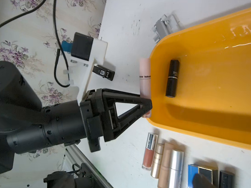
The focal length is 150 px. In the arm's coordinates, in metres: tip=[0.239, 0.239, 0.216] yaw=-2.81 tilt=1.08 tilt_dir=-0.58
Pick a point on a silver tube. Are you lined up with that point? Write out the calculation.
Silver tube: at (175, 172)
Where the gripper would land, going straight down: (239, 164)
Offset right in the picture ≈ -0.099 m
Offset up in the picture ≈ -0.019 m
Picture right, in the arm's axes = (cos(yaw), sin(yaw)) = (cos(-2.81), sin(-2.81)) = (-0.946, -0.326)
Picture up, in the arm's axes = (-sin(yaw), cos(yaw)) = (0.326, -0.946)
Move = offset right × picture right + offset up × picture up = -0.099 × (-0.946, -0.326) + (-0.019) × (0.326, -0.946) = (0.087, 0.050) m
New position = tip + move = (0.239, 0.239) + (0.087, 0.050) = (0.326, 0.289) m
Length of the move = √(0.087² + 0.050²) = 0.100 m
Lined up (within 0.02 m)? 0.100 ≥ 0.02, so no
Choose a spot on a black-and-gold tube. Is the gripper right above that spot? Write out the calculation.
Black-and-gold tube: at (207, 170)
Where the gripper would land, going straight down: (239, 164)
Offset right in the picture ≈ -0.038 m
Offset up in the picture ≈ -0.009 m
Picture right, in the arm's axes = (cos(yaw), sin(yaw)) = (cos(-2.81), sin(-2.81)) = (-0.946, -0.326)
Picture up, in the arm's axes = (-sin(yaw), cos(yaw)) = (0.326, -0.946)
Move = offset right × picture right + offset up × picture up = -0.038 × (-0.946, -0.326) + (-0.009) × (0.326, -0.946) = (0.033, 0.021) m
New position = tip + move = (0.239, 0.239) + (0.033, 0.021) = (0.272, 0.260) m
Length of the move = √(0.033² + 0.021²) = 0.039 m
Lined up (within 0.02 m)? 0.039 ≥ 0.02, so no
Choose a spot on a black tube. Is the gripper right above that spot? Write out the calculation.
Black tube: at (226, 182)
Where the gripper would land, going straight down: (239, 164)
Offset right in the picture ≈ -0.014 m
Offset up in the picture ≈ -0.023 m
Picture right, in the arm's axes = (cos(yaw), sin(yaw)) = (cos(-2.81), sin(-2.81)) = (-0.946, -0.326)
Picture up, in the arm's axes = (-sin(yaw), cos(yaw)) = (0.326, -0.946)
Move = offset right × picture right + offset up × picture up = -0.014 × (-0.946, -0.326) + (-0.023) × (0.326, -0.946) = (0.006, 0.026) m
New position = tip + move = (0.239, 0.239) + (0.006, 0.026) = (0.245, 0.265) m
Length of the move = √(0.006² + 0.026²) = 0.027 m
Lined up (within 0.02 m)? 0.027 ≥ 0.02, so no
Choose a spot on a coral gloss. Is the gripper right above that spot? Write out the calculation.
Coral gloss: at (149, 151)
Where the gripper would land, going straight down: (239, 164)
Offset right in the picture ≈ -0.161 m
Offset up in the picture ≈ 0.015 m
Picture right, in the arm's axes = (cos(yaw), sin(yaw)) = (cos(-2.81), sin(-2.81)) = (-0.946, -0.326)
Picture up, in the arm's axes = (-sin(yaw), cos(yaw)) = (0.326, -0.946)
Move = offset right × picture right + offset up × picture up = -0.161 × (-0.946, -0.326) + 0.015 × (0.326, -0.946) = (0.157, 0.038) m
New position = tip + move = (0.239, 0.239) + (0.157, 0.038) = (0.396, 0.277) m
Length of the move = √(0.157² + 0.038²) = 0.162 m
Lined up (within 0.02 m)? 0.162 ≥ 0.02, so no
